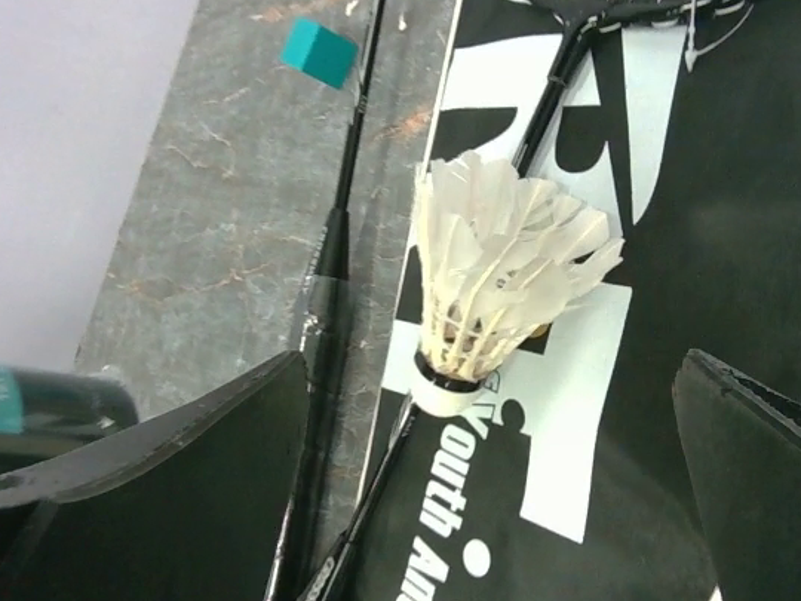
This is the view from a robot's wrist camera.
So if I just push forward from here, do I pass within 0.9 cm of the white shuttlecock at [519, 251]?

No

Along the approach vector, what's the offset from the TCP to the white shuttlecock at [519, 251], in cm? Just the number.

5.2

